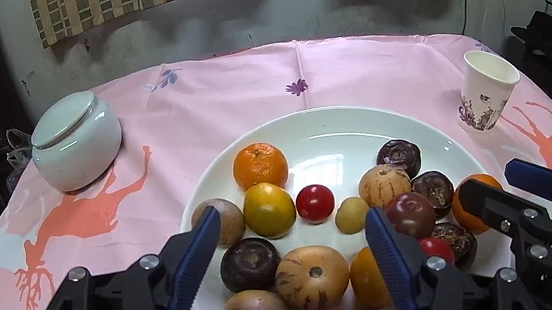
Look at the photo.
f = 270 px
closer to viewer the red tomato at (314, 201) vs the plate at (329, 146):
The red tomato.
